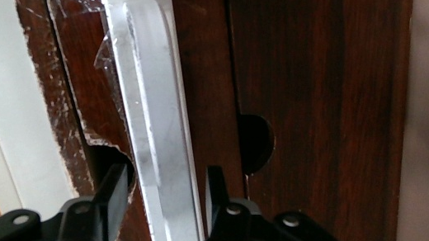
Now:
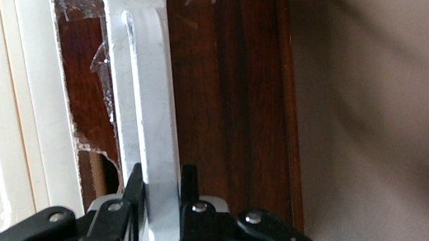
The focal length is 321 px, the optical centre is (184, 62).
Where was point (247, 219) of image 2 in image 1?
on the gripper
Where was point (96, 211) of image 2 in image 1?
on the gripper
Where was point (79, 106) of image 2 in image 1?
moved
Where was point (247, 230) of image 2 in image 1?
on the gripper
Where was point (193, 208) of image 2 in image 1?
on the gripper
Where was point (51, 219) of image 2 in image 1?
on the gripper
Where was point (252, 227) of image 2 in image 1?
on the gripper
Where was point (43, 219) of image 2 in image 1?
on the gripper
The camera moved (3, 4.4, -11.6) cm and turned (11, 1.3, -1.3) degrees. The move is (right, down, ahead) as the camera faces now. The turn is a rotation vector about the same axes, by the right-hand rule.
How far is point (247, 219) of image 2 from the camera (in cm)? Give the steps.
Same point in image 1: it moves with the camera, so can't triangulate
Depth: about 10.5 cm
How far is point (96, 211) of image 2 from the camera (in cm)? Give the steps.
Same point in image 1: it moves with the camera, so can't triangulate
Depth: about 11.3 cm
